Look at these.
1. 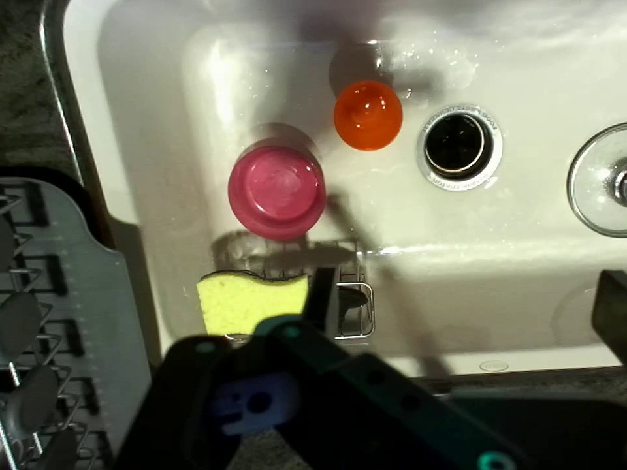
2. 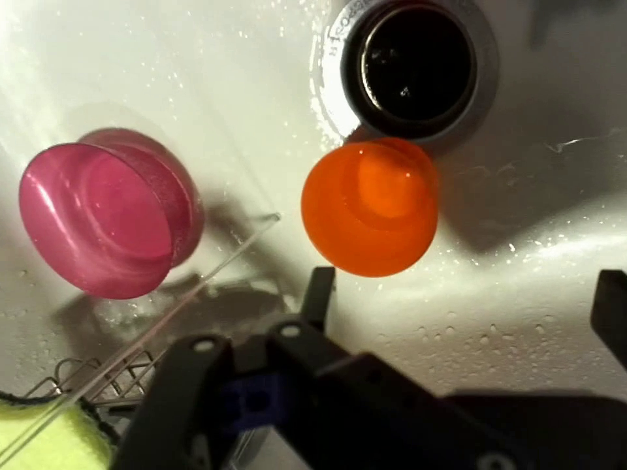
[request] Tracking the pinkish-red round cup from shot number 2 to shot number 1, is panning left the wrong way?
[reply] Yes.
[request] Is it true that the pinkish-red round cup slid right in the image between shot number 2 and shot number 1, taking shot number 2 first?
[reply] Yes.
